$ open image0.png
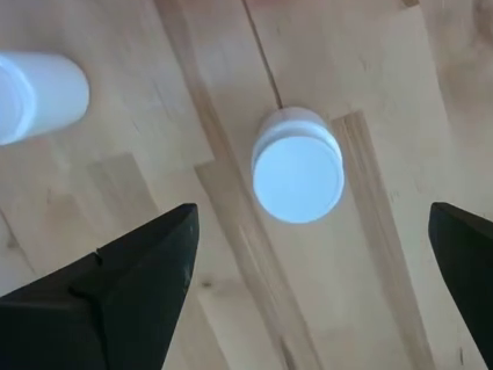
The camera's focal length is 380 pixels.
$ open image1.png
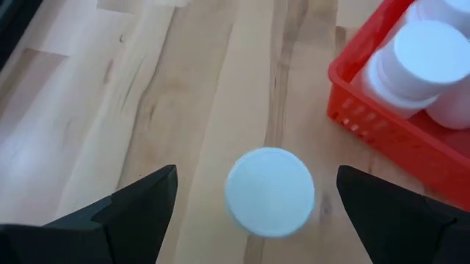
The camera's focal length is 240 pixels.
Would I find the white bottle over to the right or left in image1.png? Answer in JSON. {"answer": "right"}
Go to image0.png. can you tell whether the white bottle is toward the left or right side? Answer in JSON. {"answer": "left"}
